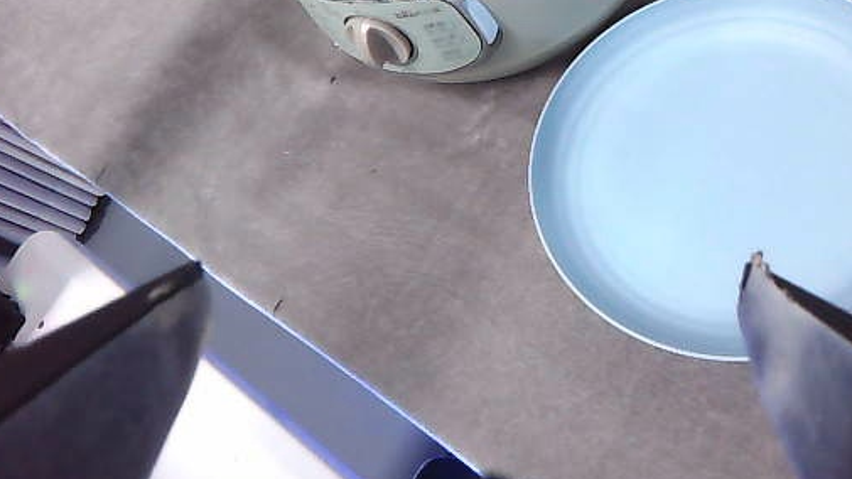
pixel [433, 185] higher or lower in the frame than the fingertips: higher
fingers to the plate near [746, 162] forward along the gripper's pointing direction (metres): 0.237
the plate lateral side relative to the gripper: right
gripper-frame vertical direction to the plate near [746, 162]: down
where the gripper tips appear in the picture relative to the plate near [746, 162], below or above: below
